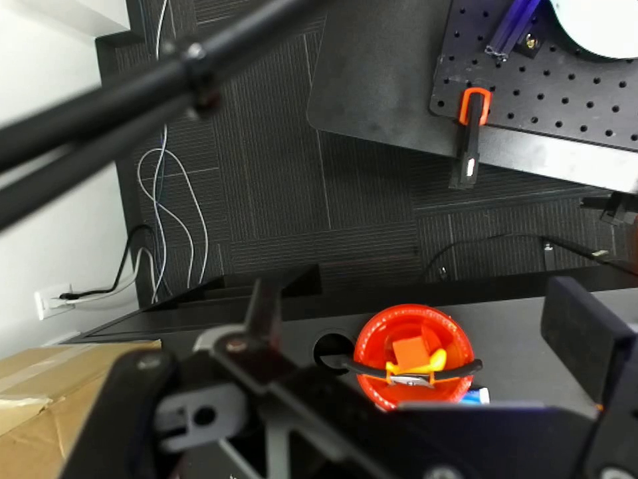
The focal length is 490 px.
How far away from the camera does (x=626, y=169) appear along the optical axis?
53.8 cm

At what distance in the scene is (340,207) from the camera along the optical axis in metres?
1.57

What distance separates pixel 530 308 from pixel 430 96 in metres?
0.36

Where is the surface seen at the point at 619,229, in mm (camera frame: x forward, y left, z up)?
(1415, -869, 30)

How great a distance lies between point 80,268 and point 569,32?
1.30m

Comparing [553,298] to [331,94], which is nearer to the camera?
[553,298]

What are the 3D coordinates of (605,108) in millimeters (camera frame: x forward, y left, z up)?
(536, -314, 144)

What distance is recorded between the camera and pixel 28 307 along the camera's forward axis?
1171mm

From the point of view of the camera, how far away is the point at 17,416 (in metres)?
0.61

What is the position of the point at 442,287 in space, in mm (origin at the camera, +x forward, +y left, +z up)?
(876, -221, -87)

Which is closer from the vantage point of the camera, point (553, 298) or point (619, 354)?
point (619, 354)

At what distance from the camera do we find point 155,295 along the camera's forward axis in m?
1.68

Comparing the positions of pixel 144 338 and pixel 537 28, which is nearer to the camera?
pixel 537 28

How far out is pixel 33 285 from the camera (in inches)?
47.30

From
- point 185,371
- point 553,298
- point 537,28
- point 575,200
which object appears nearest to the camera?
point 185,371

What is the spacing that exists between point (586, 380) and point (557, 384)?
70.2 centimetres

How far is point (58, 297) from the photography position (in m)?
1.27

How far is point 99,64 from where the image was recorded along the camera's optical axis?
1645 mm

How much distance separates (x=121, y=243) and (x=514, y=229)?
4.051ft

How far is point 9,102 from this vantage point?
1221 mm

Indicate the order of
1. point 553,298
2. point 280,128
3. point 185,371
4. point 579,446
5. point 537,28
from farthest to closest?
1. point 280,128
2. point 537,28
3. point 553,298
4. point 185,371
5. point 579,446

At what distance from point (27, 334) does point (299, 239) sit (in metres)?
0.80

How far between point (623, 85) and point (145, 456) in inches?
24.17
